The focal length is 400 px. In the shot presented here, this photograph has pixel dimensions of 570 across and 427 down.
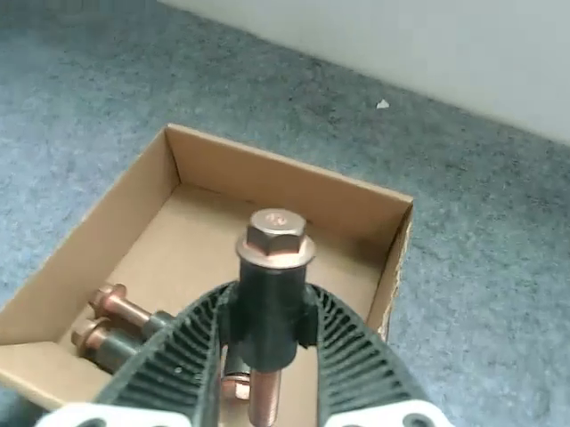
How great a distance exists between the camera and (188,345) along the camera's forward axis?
0.306 ft

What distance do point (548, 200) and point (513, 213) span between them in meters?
0.03

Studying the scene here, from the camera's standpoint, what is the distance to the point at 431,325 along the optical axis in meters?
0.23

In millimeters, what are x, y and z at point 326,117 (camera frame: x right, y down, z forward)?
(25, -79, 327)

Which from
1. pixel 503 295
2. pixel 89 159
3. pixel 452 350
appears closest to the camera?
pixel 452 350

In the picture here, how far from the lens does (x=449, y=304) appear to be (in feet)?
0.77

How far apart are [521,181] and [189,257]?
0.24 metres

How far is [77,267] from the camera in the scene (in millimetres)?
204

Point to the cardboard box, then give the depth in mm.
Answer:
(285, 178), 237 mm

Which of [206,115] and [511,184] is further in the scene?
[206,115]

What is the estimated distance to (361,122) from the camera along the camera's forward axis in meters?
0.33

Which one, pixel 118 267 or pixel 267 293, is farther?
pixel 118 267

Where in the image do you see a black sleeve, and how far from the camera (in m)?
(268, 307), 0.107 m

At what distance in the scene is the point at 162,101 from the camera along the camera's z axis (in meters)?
0.33

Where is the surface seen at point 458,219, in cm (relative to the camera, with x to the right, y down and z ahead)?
(11.0, 0.3, 27.2)

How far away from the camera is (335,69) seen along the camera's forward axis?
0.36 metres

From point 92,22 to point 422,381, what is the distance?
0.43 meters

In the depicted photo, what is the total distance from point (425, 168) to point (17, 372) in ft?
0.88

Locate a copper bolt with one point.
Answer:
[275,232]

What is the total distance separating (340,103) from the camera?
0.34 metres
